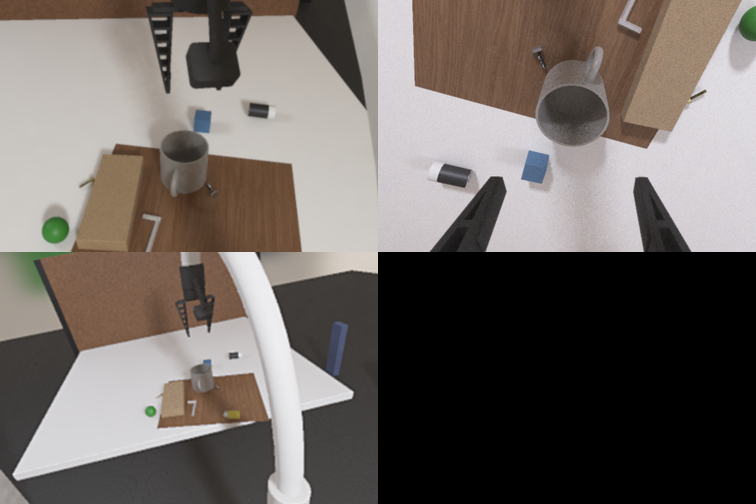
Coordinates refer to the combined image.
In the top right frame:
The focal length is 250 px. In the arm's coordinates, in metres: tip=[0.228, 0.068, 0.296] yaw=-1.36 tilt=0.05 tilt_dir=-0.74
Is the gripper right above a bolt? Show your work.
Bolt: pixel (539, 55)
Going straight down, the gripper lands at: (575, 48)
Offset right in the picture: about -0.048 m
Offset up in the picture: about -0.007 m
Picture right, in the arm's axes = (cos(yaw), sin(yaw)) = (cos(-1.36), sin(-1.36)) = (0.209, -0.978)
Picture up, in the arm's axes = (-sin(yaw), cos(yaw)) = (0.978, 0.209)
Move = offset right * picture right + offset up * picture up = -0.048 * (0.209, -0.978) + (-0.007) * (0.978, 0.209) = (-0.017, 0.045) m
Goal = tip + move = (0.228, 0.068) + (-0.017, 0.045) = (0.211, 0.113) m
Length of the move = sqrt((-0.017)^2 + 0.045^2) = 0.048 m
Lined up (within 0.02 m)? 0.048 >= 0.02, so no
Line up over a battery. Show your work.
Battery: pixel (449, 174)
Going straight down, the gripper lands at: (575, 48)
Offset right in the picture: about -0.216 m
Offset up in the picture: about -0.202 m
Picture right, in the arm's axes = (cos(yaw), sin(yaw)) = (cos(-1.36), sin(-1.36)) = (0.209, -0.978)
Picture up, in the arm's axes = (-sin(yaw), cos(yaw)) = (0.978, 0.209)
Move = offset right * picture right + offset up * picture up = -0.216 * (0.209, -0.978) + (-0.202) * (0.978, 0.209) = (-0.243, 0.169) m
Goal = tip + move = (0.228, 0.068) + (-0.243, 0.169) = (-0.015, 0.237) m
Length of the move = sqrt((-0.243)^2 + 0.169^2) = 0.296 m
Lined up before the move (within 0.02 m)? 0.296 >= 0.02, so no
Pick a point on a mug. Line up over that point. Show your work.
Mug: pixel (574, 104)
Going straight down, the gripper lands at: (575, 48)
Offset right in the picture: about -0.005 m
Offset up in the picture: about -0.084 m
Picture right, in the arm's axes = (cos(yaw), sin(yaw)) = (cos(-1.36), sin(-1.36)) = (0.209, -0.978)
Picture up, in the arm's axes = (-sin(yaw), cos(yaw)) = (0.978, 0.209)
Move = offset right * picture right + offset up * picture up = -0.005 * (0.209, -0.978) + (-0.084) * (0.978, 0.209) = (-0.083, -0.013) m
Goal = tip + move = (0.228, 0.068) + (-0.083, -0.013) = (0.145, 0.055) m
Length of the move = sqrt((-0.083)^2 + (-0.013)^2) = 0.084 m
Lined up before the move (within 0.02 m)? 0.084 >= 0.02, so no
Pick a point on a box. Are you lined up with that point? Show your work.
Box: pixel (675, 60)
Going straight down, the gripper lands at: (575, 48)
Offset right in the picture: about 0.130 m
Offset up in the picture: about -0.008 m
Picture right, in the arm's axes = (cos(yaw), sin(yaw)) = (cos(-1.36), sin(-1.36)) = (0.209, -0.978)
Picture up, in the arm's axes = (-sin(yaw), cos(yaw)) = (0.978, 0.209)
Move = offset right * picture right + offset up * picture up = 0.130 * (0.209, -0.978) + (-0.008) * (0.978, 0.209) = (0.019, -0.129) m
Goal = tip + move = (0.228, 0.068) + (0.019, -0.129) = (0.247, -0.061) m
Length of the move = sqrt(0.019^2 + (-0.129)^2) = 0.130 m
Lined up (within 0.02 m)? 0.130 >= 0.02, so no
